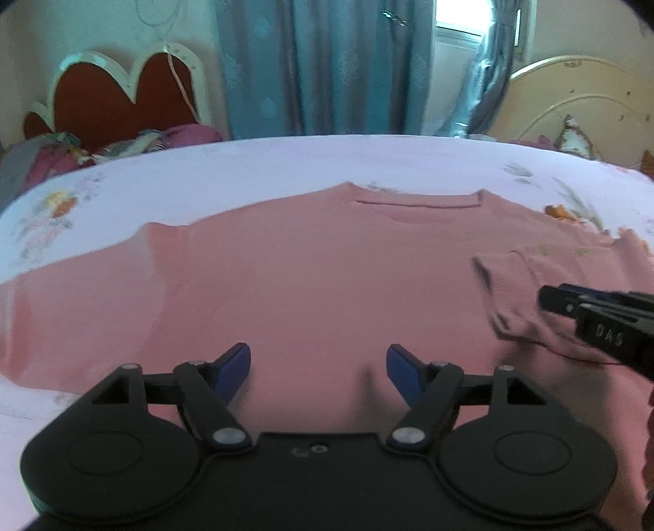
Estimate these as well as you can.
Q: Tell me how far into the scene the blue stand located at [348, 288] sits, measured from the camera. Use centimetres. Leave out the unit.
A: Not found
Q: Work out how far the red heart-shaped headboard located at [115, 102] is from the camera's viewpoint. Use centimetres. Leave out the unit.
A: 106
